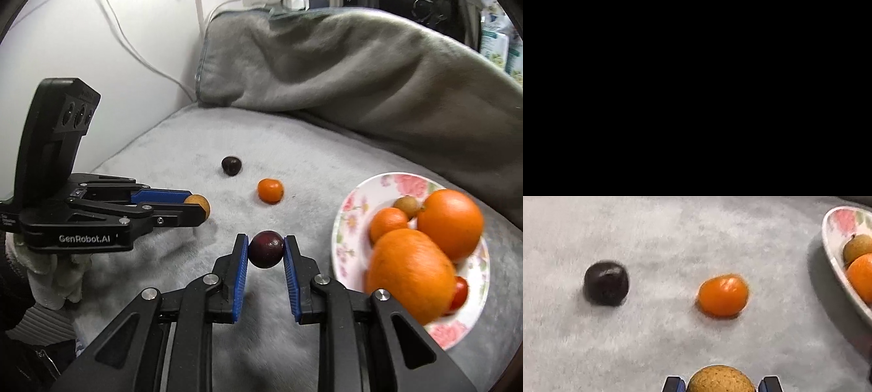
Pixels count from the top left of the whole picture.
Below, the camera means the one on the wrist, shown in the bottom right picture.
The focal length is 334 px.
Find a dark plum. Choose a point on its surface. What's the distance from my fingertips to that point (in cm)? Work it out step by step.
Where the fingertips would meet: at (721, 388), depth ≈ 13.1 cm
Dark plum: at (605, 282), depth ≈ 16.4 cm
Forward = object depth − fingertip depth = 16.4 − 13.1 = 3.3 cm
Right of the fingertips ≈ -6.0 cm
Down from the fingertips ≈ -4.5 cm
Distance = √(forward² + right² + down²) = √(3.3² + (-6.0)² + (-4.5)²) = 8.2 cm
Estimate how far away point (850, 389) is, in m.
0.188
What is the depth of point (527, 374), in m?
0.130
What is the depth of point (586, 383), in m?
0.140
